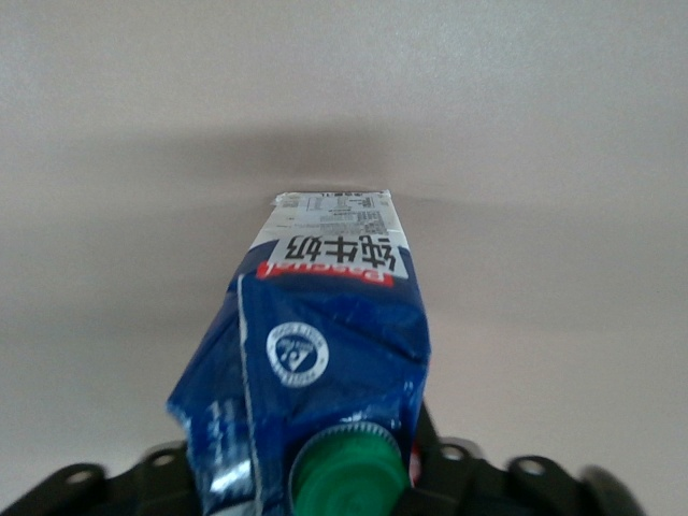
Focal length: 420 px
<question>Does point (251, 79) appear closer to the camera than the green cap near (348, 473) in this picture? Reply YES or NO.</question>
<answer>NO</answer>
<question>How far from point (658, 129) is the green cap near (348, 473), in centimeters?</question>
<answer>27.7</answer>
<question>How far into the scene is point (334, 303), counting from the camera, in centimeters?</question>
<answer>11.5</answer>
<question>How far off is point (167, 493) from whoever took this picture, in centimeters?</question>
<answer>9.3</answer>
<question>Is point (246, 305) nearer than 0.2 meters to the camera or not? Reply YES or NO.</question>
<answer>YES</answer>
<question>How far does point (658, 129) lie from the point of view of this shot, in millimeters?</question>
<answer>250</answer>
